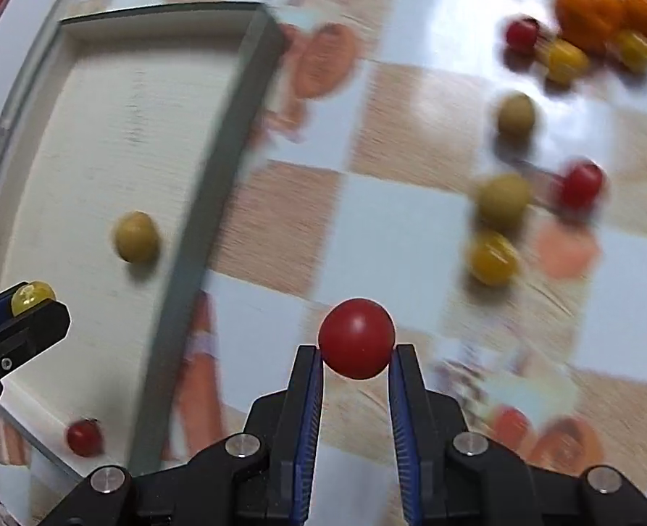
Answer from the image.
farther from camera: the red cherry tomato near (x=356, y=337) or the tray near (x=102, y=101)? -> tray
please estimate depth for point (x=119, y=294)
Answer in cm. A rough figure will do. Leave out the unit. -> 25
Taking depth into account, what's the distance between the red cherry tomato near (x=356, y=337) and the tray near (x=102, y=101) in cm? A rough figure will do. Leave out the unit. -> 28
What is the true 3D distance from point (x=441, y=251) to point (x=165, y=73) in cm? A rough figure will do. Leave out the unit. -> 21
40 centimetres — is point (x=198, y=53) closer than that to the camera? -> yes
How far off is point (x=622, y=145) from whoever took this picture in cm? A rough figure will do. Leave out the unit. -> 18
What's the z-distance of point (x=441, y=251) from the camera in cm? A rough figure will do. Leave out the unit. -> 20
depth of point (x=165, y=73)
Answer in cm. A rough figure will do. Leave out the unit. -> 27
